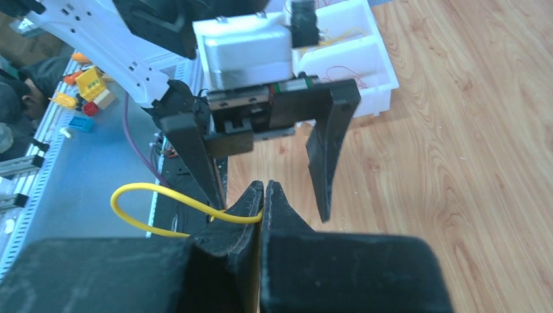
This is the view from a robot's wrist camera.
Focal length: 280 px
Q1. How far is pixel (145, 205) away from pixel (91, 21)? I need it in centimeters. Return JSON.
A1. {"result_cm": 34.7}

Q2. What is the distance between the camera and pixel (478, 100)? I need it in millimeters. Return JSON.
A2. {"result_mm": 477}

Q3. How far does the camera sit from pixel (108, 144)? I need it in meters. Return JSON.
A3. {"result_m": 0.704}

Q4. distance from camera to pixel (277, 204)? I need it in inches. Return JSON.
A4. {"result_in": 4.2}

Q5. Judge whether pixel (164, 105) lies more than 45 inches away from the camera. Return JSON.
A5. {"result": false}

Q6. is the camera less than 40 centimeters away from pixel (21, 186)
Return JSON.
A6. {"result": false}

